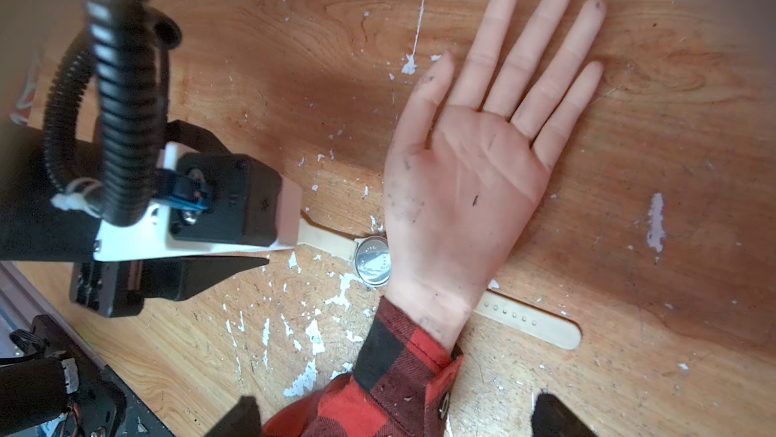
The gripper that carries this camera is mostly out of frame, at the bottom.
Is the separation between the strap and the tool tip below 7 inches? (yes/no)
yes

How far is the watch in front of your fingers, counting only the gripper's forward direction (inches)?
5.3 inches

If the jaws kept going straight ahead, would they pass within 2 inches of the watch? (yes/no)
yes

